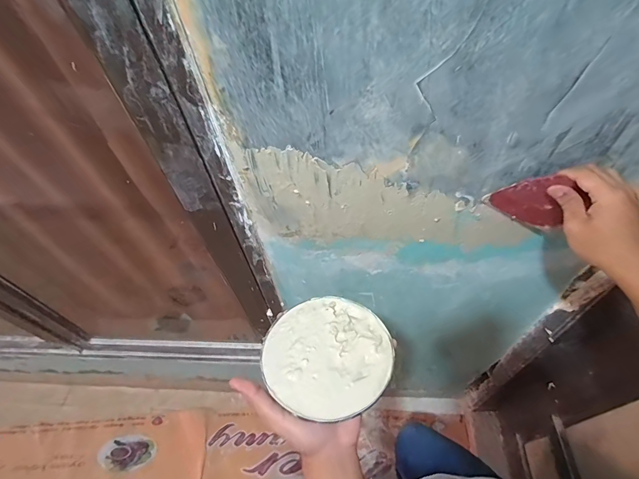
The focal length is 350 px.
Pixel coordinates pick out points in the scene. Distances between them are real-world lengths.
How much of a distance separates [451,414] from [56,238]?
1470mm

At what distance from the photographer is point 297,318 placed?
1.458ft

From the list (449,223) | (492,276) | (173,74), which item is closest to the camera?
(173,74)

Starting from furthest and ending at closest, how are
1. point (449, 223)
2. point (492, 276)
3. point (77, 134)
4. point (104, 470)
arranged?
point (104, 470)
point (77, 134)
point (492, 276)
point (449, 223)

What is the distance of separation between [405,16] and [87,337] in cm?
123.2

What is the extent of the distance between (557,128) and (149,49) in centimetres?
46.6

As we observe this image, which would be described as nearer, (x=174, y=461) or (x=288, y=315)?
(x=288, y=315)

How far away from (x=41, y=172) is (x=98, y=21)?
74.5 cm

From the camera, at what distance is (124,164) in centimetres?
85.5

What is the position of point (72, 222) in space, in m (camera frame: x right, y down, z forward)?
(-0.734, -0.049, 1.052)

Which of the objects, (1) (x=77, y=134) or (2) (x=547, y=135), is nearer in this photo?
(2) (x=547, y=135)

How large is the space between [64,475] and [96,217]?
3.203 feet

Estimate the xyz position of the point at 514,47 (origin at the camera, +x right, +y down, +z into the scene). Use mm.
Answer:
(190, -186, 344)

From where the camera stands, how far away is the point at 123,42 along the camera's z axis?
37.5 centimetres

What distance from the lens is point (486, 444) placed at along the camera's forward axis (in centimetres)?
118.2

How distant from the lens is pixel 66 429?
4.564 feet

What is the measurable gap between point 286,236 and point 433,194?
251 mm

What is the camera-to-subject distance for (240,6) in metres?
0.331

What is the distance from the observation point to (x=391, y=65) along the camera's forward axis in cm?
36.6

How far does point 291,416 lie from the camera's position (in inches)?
14.47

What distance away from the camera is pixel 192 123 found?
0.444 metres

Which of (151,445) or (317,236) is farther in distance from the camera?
(151,445)

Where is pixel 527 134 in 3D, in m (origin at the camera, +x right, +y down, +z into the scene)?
(0.247, -0.124, 0.418)
